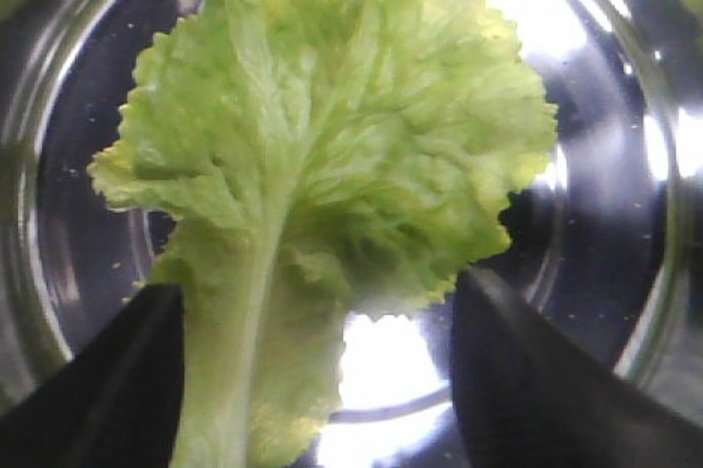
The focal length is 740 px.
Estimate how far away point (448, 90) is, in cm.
20.6
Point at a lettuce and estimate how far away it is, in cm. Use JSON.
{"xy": [333, 129], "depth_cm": 20.0}
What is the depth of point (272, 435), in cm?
19.0
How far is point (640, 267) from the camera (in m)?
0.181
